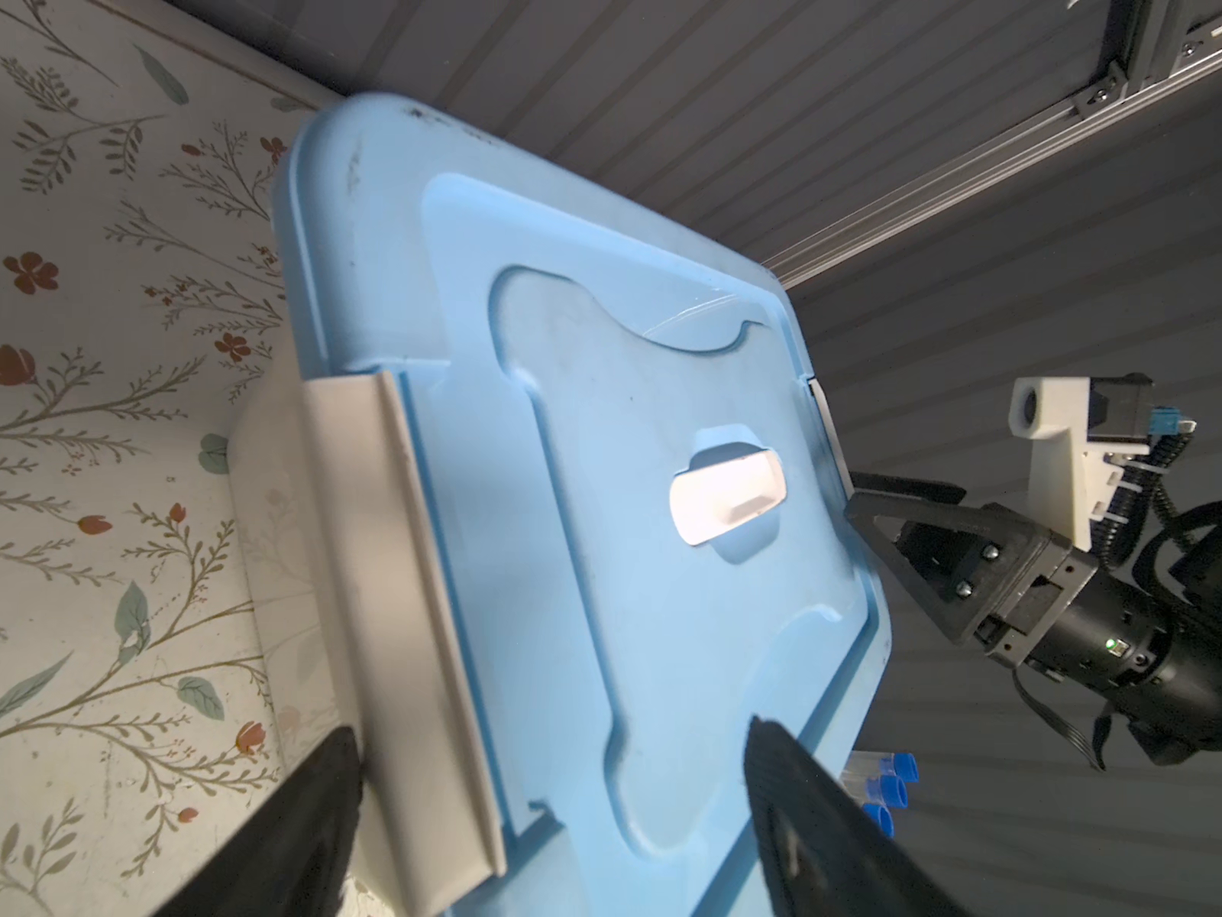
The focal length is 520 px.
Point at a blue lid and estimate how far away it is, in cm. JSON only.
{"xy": [591, 348], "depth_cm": 16.4}
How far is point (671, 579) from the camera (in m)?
0.170
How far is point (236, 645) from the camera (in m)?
0.230
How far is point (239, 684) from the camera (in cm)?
22.7
